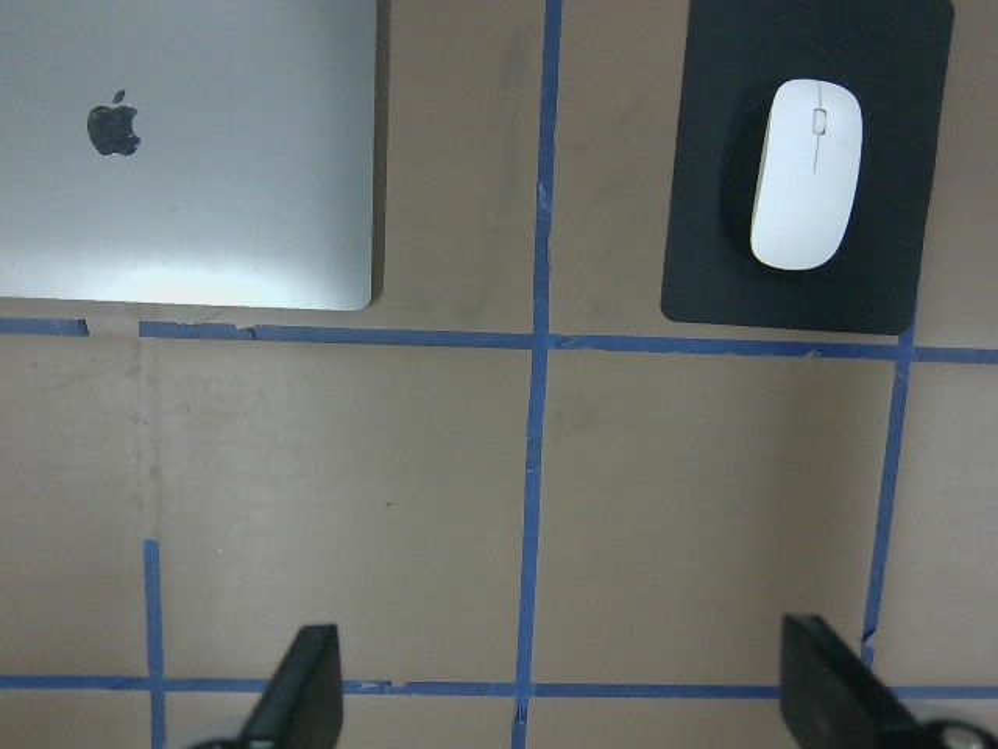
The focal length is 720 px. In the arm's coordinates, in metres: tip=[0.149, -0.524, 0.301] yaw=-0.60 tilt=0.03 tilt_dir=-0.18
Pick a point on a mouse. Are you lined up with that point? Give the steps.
Mouse: pixel (808, 164)
Where the gripper would land: (509, 427)
Error right in the picture ≈ 0.177 m
Error up in the picture ≈ 0.159 m
Picture right, in the arm's axes = (cos(yaw), sin(yaw)) = (cos(-0.60), sin(-0.60)) = (0.825, -0.565)
Picture up, in the arm's axes = (-sin(yaw), cos(yaw)) = (0.565, 0.825)
Move = error right × picture right + error up × picture up = 0.177 × (0.825, -0.565) + 0.159 × (0.565, 0.825) = (0.236, 0.031) m
New position = tip + move = (0.149, -0.524) + (0.236, 0.031) = (0.385, -0.493) m
Distance to move = √(0.236² + 0.031²) = 0.238 m
Lined up (within 0.02 m)? 0.238 ≥ 0.02, so no
